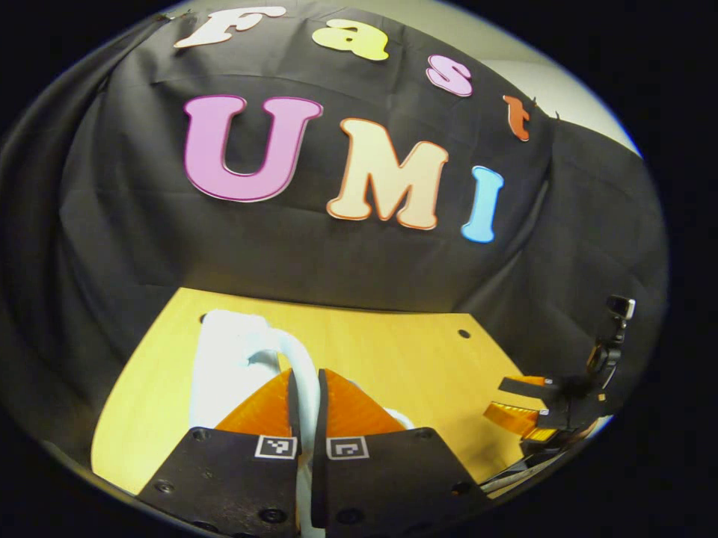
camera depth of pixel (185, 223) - 46.9 cm
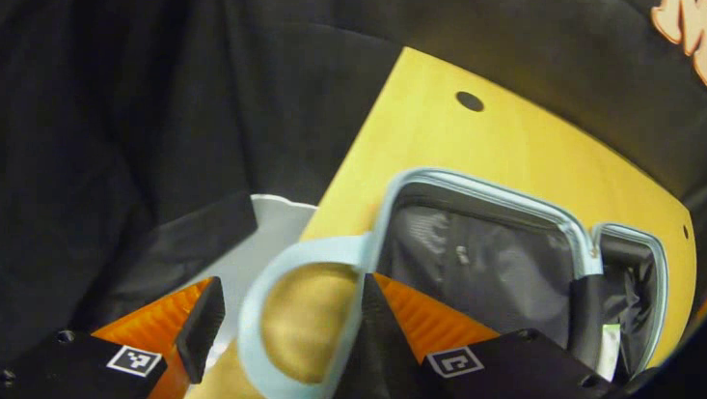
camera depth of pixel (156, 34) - 34.5 cm
